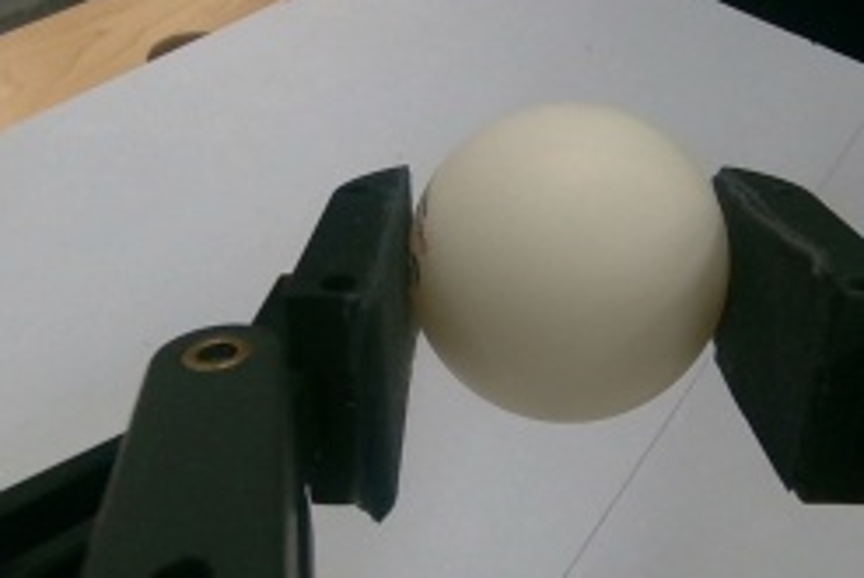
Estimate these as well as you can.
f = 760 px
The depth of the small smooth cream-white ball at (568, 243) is 0.099m.
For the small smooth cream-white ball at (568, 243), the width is 0.043m.
